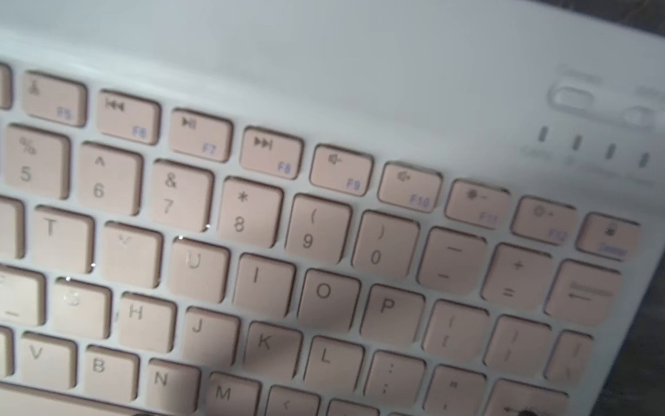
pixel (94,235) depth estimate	10 cm.
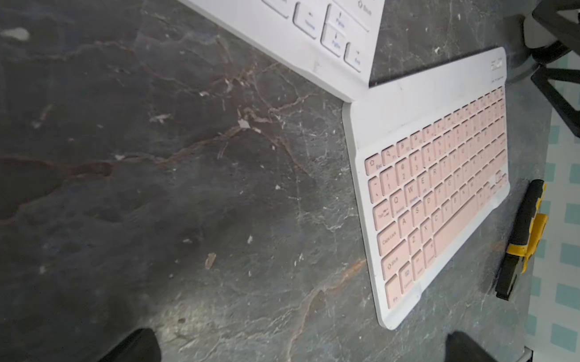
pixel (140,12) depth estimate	10 cm.
